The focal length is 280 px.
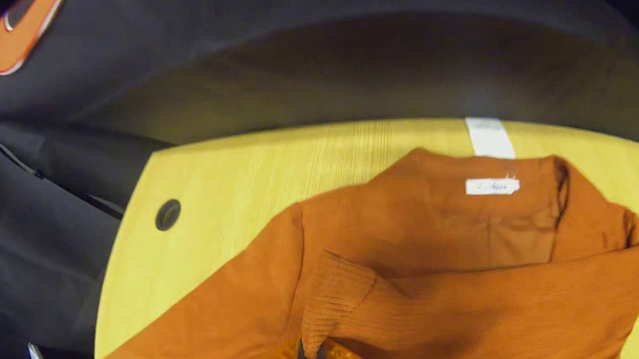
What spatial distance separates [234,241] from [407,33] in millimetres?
279

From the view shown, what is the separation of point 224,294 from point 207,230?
0.306 feet

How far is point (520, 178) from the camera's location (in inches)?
8.66

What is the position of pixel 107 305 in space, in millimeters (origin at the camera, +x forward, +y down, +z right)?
(291, 214, -351)

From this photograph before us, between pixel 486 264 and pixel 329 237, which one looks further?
pixel 329 237

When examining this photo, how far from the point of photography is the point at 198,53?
0.18 m

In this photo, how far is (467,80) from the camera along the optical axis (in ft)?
0.67

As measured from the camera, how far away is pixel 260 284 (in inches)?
9.62

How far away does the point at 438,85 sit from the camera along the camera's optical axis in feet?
0.73

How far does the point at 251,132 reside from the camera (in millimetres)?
365

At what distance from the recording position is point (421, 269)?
207mm

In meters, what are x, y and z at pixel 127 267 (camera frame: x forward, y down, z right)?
(0.321, 0.142, -0.301)

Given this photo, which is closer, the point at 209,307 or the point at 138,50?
the point at 138,50

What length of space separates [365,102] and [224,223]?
218 millimetres

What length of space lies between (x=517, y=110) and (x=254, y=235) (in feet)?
1.09

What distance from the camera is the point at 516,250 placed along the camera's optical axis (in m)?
0.19

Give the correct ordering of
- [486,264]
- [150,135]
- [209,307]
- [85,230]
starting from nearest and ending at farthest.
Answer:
[486,264], [209,307], [150,135], [85,230]

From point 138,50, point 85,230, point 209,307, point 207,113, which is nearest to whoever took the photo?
point 138,50

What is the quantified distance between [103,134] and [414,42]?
1.625 feet

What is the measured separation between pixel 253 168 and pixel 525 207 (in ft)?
1.01

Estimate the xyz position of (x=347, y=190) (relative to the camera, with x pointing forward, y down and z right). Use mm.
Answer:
(272, 12, 29)

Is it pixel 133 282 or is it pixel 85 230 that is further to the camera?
pixel 85 230

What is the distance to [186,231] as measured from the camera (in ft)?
1.03
